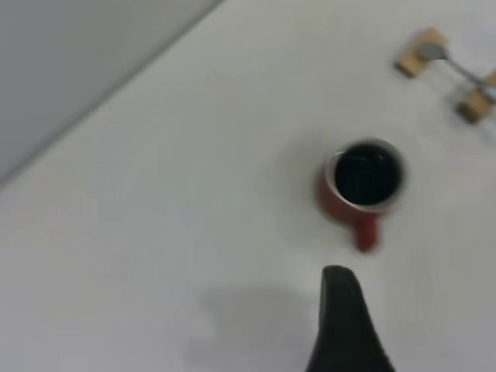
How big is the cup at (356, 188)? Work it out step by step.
Physical size ≈ 10.0 cm
Edges: (341, 221), (381, 140)
Size in pixels = sqrt((381 - 341)^2 + (221 - 140)^2) = 90 px
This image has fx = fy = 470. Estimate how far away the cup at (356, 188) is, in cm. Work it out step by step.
Distance from the camera = focal length * physical size / size in pixels = 470 * 10.0 / 90 = 52.2 cm
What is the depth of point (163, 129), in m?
0.60
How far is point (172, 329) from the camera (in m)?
0.54
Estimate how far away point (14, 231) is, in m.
0.58
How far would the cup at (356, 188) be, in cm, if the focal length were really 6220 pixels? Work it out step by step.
Distance from the camera = focal length * physical size / size in pixels = 6220 * 10.0 / 90 = 691.1 cm
